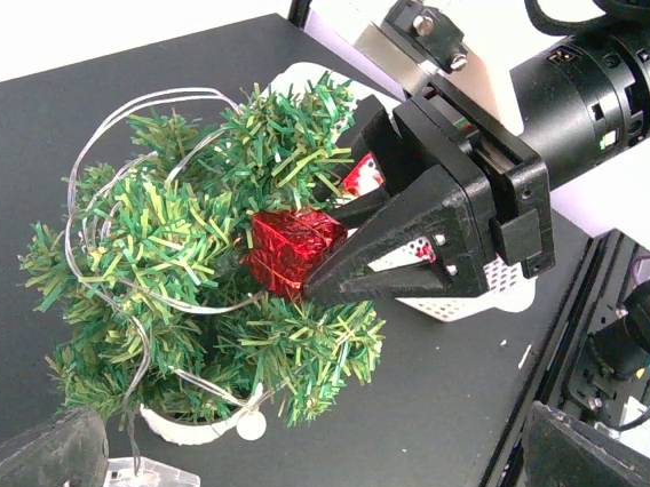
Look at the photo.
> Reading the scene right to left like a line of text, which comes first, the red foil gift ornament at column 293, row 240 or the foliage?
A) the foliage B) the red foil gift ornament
B) the red foil gift ornament
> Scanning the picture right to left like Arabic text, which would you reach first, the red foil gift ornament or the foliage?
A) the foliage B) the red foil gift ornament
B) the red foil gift ornament
